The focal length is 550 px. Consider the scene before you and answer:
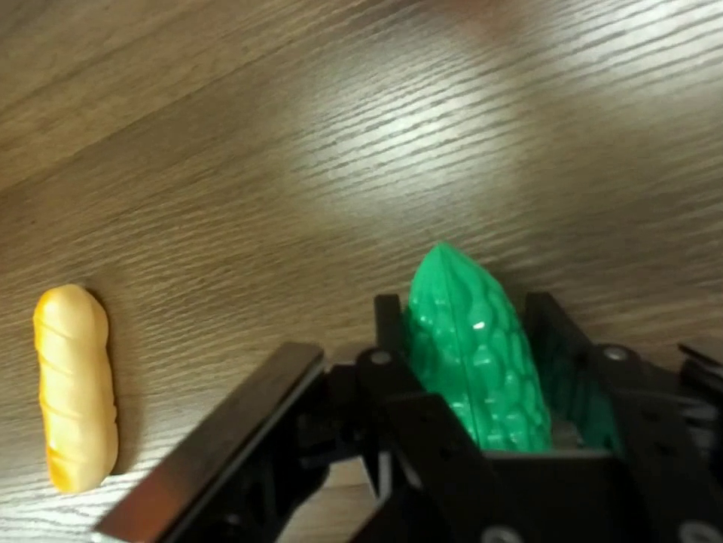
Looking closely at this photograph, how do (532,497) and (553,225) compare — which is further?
(553,225)

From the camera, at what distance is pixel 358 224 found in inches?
8.52

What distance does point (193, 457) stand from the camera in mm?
92

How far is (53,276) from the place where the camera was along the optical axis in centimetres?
30.0

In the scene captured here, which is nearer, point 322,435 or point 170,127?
point 322,435

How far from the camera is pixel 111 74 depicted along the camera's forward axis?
0.274m

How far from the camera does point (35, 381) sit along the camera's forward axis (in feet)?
1.020

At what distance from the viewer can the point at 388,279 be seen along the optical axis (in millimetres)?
211

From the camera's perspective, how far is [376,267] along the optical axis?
21.4 cm

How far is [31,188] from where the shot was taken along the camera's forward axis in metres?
0.305

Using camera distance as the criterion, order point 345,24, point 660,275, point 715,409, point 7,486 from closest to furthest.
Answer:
point 715,409 → point 660,275 → point 345,24 → point 7,486

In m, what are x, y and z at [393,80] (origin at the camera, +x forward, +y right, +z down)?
(0.207, 0.012, -0.072)

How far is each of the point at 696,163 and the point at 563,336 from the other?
7.6cm

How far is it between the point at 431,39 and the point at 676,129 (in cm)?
8.8

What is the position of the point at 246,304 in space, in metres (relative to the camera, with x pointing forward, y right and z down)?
(0.243, -0.050, 0.014)

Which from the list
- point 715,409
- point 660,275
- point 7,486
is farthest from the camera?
point 7,486

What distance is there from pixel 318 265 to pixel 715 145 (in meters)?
0.142

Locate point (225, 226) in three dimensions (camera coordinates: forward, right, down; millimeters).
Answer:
(246, -60, -20)

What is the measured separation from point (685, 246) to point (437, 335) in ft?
0.273

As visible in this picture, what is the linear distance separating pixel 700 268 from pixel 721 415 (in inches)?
2.64

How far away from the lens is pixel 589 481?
0.279 ft

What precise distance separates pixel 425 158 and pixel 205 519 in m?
0.152

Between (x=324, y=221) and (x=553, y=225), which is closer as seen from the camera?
(x=553, y=225)
